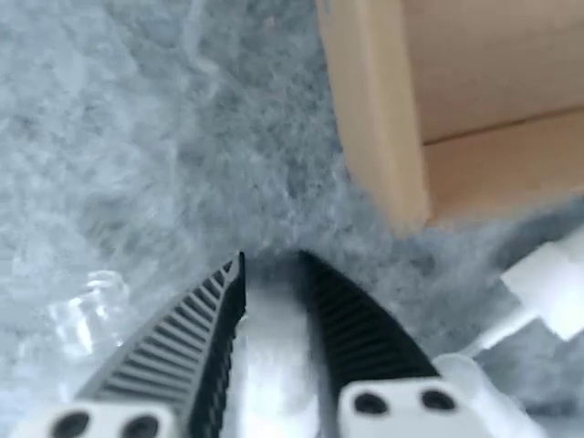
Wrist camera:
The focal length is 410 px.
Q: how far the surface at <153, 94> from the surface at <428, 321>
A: 10.8 centimetres
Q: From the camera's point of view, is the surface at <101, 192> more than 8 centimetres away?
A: yes
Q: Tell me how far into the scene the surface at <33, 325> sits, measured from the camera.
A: 13.3 centimetres
